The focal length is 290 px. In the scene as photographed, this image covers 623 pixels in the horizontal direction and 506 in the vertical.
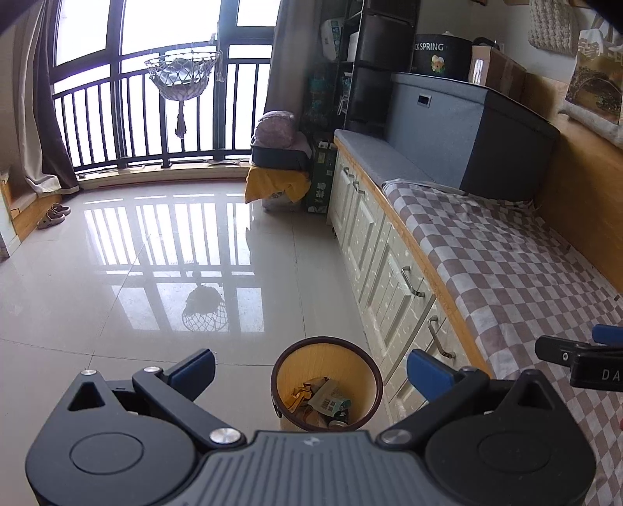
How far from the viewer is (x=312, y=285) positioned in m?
1.235

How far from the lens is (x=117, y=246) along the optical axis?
1.299 m

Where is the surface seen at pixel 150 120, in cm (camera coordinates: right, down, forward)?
(-119.9, -121.6, 166.2)

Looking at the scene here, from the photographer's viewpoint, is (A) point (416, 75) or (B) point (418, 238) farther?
(A) point (416, 75)

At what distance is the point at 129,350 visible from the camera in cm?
86.6

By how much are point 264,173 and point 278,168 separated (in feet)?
0.269

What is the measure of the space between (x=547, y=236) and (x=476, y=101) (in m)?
0.479

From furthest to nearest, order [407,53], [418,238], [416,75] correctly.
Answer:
1. [407,53]
2. [416,75]
3. [418,238]

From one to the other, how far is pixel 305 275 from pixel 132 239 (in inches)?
38.57

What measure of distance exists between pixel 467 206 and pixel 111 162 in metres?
2.468

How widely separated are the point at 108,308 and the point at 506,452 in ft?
4.248

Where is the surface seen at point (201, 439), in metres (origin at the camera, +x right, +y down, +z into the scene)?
(-0.027, 0.037, 0.059)

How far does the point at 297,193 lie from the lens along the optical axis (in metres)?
1.542

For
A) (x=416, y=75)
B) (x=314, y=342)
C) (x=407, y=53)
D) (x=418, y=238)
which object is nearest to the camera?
(x=418, y=238)

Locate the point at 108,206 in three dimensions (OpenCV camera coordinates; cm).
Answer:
(-143.1, -55.0, 163.0)

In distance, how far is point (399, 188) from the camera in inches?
27.03

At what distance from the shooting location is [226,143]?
6.308ft

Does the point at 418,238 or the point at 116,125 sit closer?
the point at 418,238

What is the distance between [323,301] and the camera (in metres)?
1.169

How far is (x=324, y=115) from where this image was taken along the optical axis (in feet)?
5.254

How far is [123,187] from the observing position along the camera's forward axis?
1.861 metres

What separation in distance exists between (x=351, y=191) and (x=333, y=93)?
0.882m

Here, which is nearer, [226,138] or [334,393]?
[334,393]
